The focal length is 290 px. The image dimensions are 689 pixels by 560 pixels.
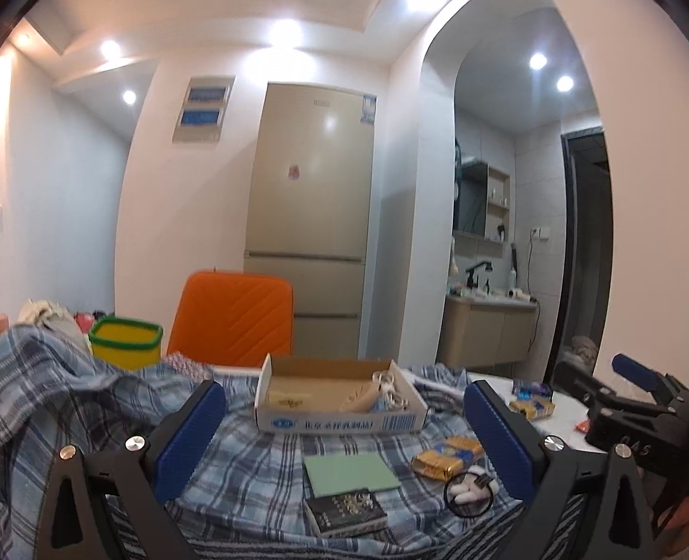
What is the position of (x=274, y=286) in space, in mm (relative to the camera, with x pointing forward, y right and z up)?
(747, -187, -15)

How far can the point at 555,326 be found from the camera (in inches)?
64.11

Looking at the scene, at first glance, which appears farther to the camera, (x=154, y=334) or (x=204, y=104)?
(x=204, y=104)

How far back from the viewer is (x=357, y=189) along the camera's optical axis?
1220mm

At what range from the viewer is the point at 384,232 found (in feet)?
5.692

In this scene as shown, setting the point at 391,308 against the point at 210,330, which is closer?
the point at 210,330

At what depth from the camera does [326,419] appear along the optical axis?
13.59 inches

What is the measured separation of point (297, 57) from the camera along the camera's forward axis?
5.085 ft

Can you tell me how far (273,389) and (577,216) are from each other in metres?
2.282

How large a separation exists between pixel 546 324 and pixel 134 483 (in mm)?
2288

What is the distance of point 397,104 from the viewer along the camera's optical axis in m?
1.604

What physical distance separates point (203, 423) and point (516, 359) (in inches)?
82.57

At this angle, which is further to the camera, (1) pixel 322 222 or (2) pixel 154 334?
(1) pixel 322 222

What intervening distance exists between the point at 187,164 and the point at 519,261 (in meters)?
2.521

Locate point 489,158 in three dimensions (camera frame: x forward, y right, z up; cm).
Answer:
(199.6, 118.9, 102.3)

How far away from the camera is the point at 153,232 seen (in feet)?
4.737

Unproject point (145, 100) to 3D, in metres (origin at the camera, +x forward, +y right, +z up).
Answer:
(1.309, -1.350, 1.264)

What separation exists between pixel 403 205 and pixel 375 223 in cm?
34.3

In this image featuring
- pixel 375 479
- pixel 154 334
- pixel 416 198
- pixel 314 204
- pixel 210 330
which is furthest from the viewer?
pixel 416 198

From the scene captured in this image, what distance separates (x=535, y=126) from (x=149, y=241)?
305.1 cm

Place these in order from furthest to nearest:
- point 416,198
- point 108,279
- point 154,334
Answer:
1. point 108,279
2. point 416,198
3. point 154,334

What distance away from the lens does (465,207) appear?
1907 millimetres

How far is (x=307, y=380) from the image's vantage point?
507 millimetres
